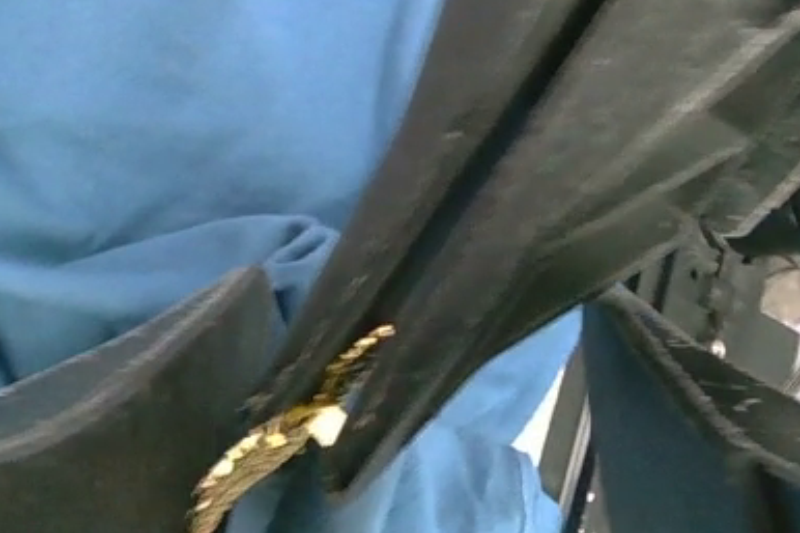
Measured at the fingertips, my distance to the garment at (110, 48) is 8.4 inches.
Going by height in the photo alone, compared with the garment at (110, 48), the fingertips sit lower.
